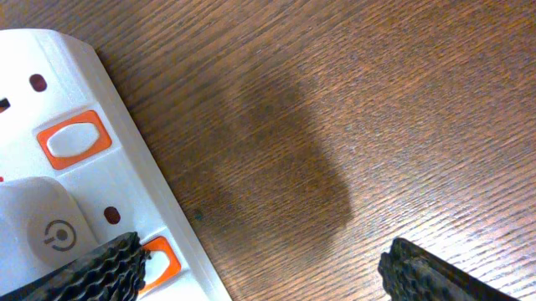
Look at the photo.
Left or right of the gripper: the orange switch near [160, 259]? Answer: Left
